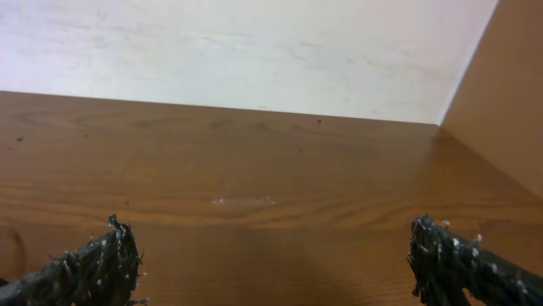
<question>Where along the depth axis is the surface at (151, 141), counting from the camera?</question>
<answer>I'd estimate 45.3 cm.</answer>
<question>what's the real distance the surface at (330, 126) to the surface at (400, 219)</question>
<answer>They're about 27.3 cm apart.</answer>
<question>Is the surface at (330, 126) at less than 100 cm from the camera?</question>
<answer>Yes</answer>
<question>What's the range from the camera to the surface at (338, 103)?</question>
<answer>It's roughly 62.8 cm from the lens.</answer>
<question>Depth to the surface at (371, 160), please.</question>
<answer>Estimated at 49.3 cm.</answer>
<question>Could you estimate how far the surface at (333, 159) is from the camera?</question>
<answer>The camera is 47.8 cm from the surface at (333, 159).</answer>
